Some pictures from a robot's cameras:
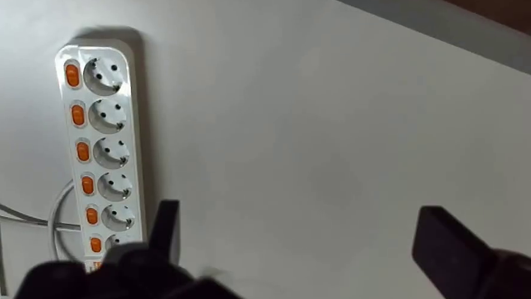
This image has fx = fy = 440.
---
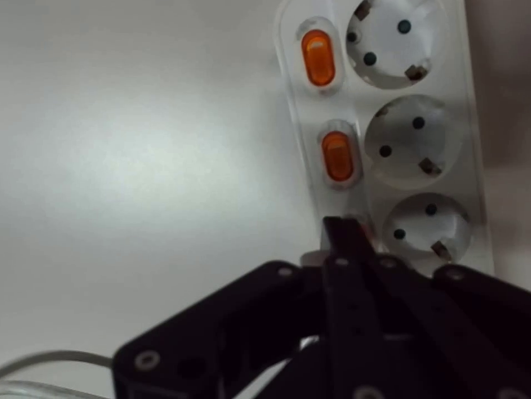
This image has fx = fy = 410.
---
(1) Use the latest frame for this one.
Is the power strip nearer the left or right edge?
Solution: Right.
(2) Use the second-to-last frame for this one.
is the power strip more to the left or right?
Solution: Left.
